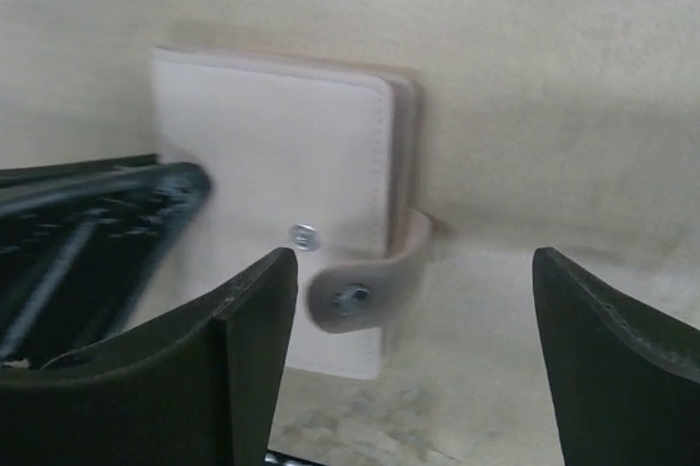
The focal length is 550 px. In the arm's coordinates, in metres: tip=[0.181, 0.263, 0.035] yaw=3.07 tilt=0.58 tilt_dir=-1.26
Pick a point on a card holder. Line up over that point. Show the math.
Card holder: at (293, 126)
Spot straight below the gripper: (434, 224)
Gap right in the image ≈ -0.040 m
Gap up in the image ≈ 0.032 m
Image right, in the arm's axes = (cos(yaw), sin(yaw)) = (cos(3.07), sin(3.07)) = (-0.997, 0.072)
Image up, in the arm's axes = (-sin(yaw), cos(yaw)) = (-0.072, -0.997)
Move = gap right × image right + gap up × image up = -0.040 × (-0.997, 0.072) + 0.032 × (-0.072, -0.997) = (0.038, -0.035) m
Goal = tip + move = (0.181, 0.263) + (0.038, -0.035) = (0.219, 0.228) m
Length of the move = √(0.038² + (-0.035)²) = 0.052 m
Lined up before the move (within 0.02 m)? 0.052 ≥ 0.02, so no
